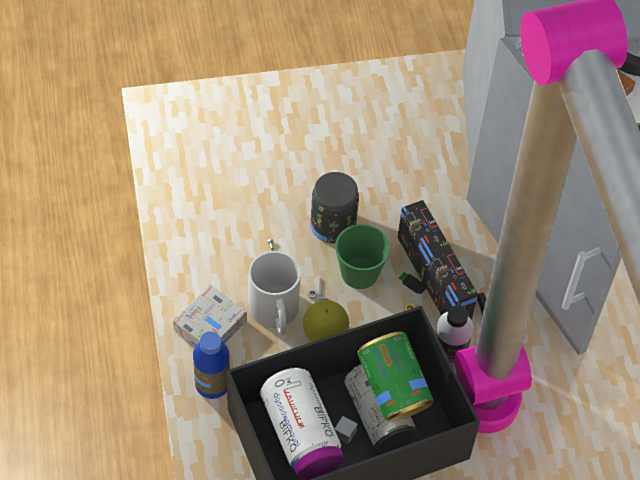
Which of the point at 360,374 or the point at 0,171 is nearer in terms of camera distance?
the point at 360,374

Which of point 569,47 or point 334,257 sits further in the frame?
point 334,257

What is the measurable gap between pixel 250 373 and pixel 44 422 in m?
1.064

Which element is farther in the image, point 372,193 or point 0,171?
point 0,171

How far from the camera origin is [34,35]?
11.923 ft

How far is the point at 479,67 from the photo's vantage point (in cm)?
235.7

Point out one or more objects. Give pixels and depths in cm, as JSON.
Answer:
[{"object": "jar", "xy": [333, 205], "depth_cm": 228.4}]

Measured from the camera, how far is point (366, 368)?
2.101m

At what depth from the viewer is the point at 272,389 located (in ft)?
6.839

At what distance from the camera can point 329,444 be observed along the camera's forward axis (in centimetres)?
204.2

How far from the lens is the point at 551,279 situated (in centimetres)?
225.1

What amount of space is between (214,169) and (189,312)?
290 millimetres

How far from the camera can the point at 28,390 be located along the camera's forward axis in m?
3.108

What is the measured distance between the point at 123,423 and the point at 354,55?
3.635 ft

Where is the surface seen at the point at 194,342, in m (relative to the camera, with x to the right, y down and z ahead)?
(-0.188, 0.154, 2.250)

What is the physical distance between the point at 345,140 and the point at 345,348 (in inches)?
17.36

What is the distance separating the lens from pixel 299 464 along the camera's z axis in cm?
203.7

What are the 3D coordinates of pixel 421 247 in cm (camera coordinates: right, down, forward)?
(15.4, 1.1, 228.3)
